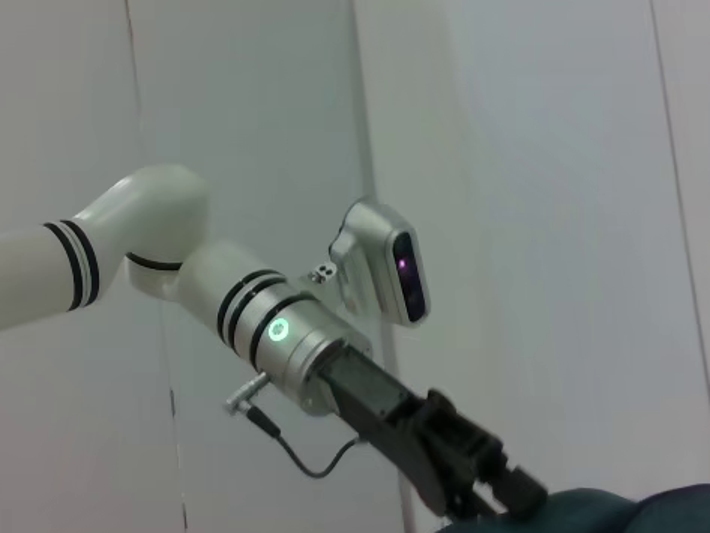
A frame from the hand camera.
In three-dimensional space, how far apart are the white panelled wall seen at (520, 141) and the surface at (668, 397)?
about 33.6 centimetres
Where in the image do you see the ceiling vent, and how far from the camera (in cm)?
not in view
